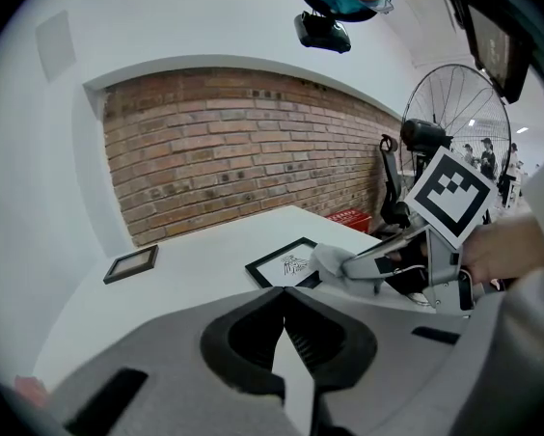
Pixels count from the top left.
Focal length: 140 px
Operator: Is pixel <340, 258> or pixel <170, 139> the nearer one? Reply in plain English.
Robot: Depth-wise, of pixel <340, 258> and pixel <170, 139>, the nearer is pixel <340, 258>.
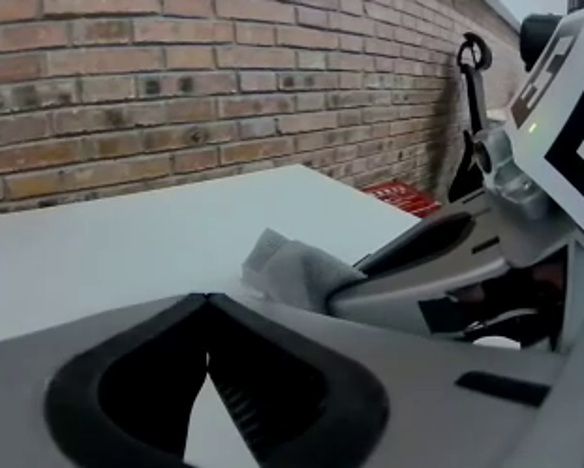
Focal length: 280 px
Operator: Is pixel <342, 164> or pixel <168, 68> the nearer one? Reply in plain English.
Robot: Depth-wise, of pixel <342, 164> and pixel <168, 68>, the nearer is pixel <168, 68>.
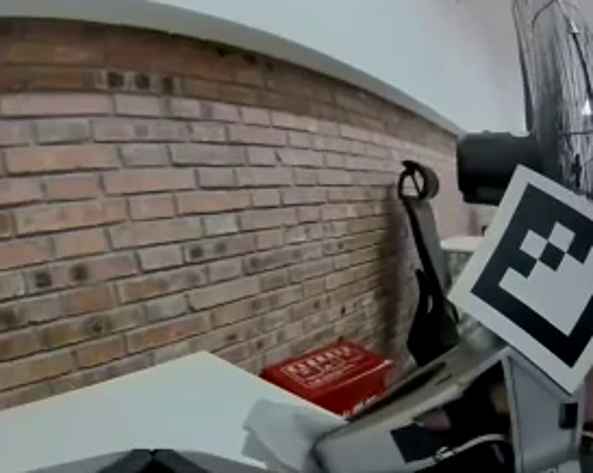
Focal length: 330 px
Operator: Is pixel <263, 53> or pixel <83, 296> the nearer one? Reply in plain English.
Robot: Depth-wise, of pixel <263, 53> and pixel <83, 296>, the nearer is pixel <83, 296>.
